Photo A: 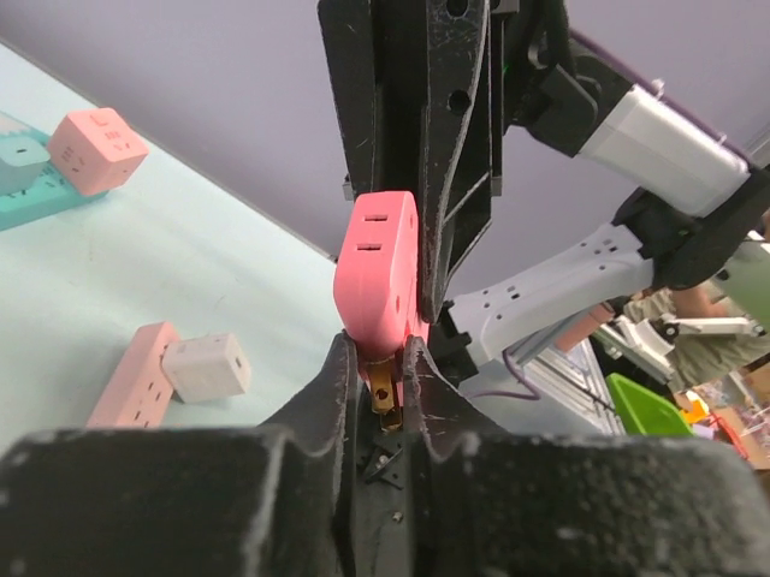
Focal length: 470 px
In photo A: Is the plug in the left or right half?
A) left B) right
A
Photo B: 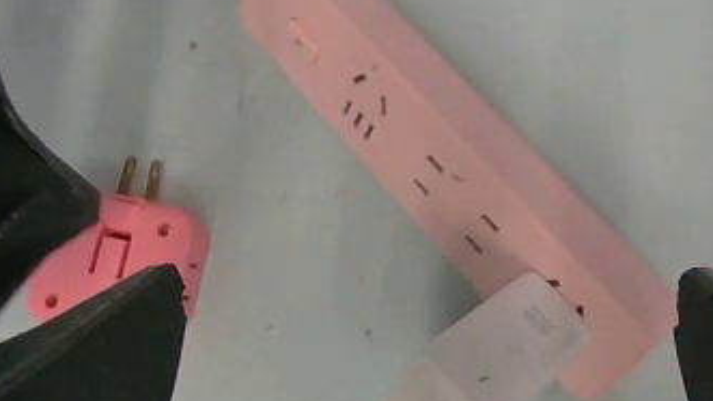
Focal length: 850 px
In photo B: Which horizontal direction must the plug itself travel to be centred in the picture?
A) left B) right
A
